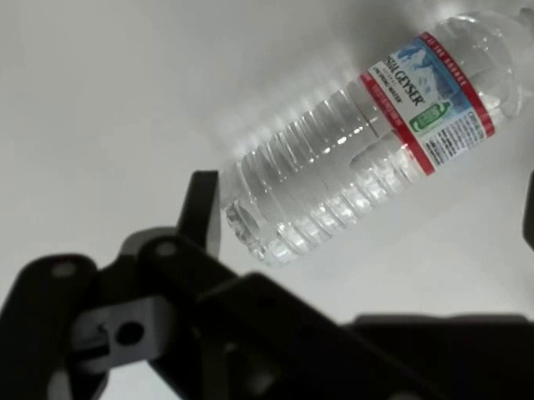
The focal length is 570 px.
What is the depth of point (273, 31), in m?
0.327
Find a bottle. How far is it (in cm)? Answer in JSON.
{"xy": [431, 101], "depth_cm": 27.5}
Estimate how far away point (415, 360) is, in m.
0.087
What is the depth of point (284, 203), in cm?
30.0
